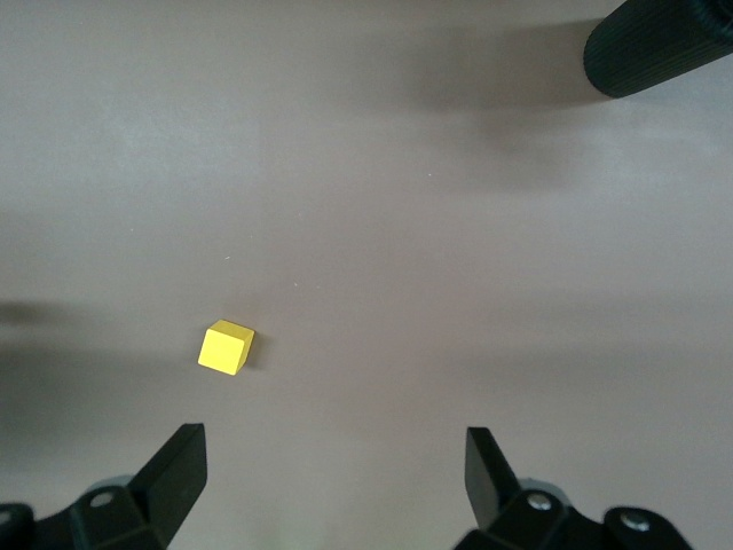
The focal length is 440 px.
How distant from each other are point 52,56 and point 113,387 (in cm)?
43.7

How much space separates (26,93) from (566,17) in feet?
2.211

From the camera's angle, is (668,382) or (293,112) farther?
(668,382)

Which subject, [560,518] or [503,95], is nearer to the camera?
[560,518]

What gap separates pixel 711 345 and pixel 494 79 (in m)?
0.462

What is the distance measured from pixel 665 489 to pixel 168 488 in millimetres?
748

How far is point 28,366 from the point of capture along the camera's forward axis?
0.614 m

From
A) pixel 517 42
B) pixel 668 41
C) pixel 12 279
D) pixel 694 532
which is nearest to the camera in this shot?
pixel 668 41

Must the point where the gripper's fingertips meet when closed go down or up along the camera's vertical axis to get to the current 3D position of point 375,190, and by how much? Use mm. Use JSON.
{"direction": "up", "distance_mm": 170}

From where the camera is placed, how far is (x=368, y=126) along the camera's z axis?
1.818 feet

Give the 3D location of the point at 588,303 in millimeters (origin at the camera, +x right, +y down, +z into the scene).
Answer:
(292, 35, 589)

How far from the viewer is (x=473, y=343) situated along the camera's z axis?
0.601 meters

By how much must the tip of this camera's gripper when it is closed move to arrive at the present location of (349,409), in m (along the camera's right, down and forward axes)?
(-0.017, 0.126, 0.456)

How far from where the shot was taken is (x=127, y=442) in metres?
0.633

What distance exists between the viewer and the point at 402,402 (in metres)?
0.617

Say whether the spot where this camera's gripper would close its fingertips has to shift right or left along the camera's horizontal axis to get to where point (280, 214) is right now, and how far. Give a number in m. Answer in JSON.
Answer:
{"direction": "left", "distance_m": 0.105}

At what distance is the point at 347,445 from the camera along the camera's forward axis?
0.629m

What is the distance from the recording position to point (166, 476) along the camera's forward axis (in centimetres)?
12.0

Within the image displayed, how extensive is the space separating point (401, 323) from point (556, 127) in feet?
1.042

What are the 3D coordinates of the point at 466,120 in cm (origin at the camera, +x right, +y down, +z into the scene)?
(12.1, -19.5, 55.2)

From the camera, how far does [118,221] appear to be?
22.79 inches

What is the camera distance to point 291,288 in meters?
0.591

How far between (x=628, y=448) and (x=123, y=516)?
2.294 ft

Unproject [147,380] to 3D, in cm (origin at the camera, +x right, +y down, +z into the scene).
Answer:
(-31.1, 14.6, 61.7)

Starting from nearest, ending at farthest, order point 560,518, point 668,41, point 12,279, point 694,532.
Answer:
point 560,518, point 668,41, point 12,279, point 694,532

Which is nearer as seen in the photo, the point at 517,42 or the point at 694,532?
the point at 517,42

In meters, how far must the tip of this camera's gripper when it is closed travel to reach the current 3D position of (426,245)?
0.436
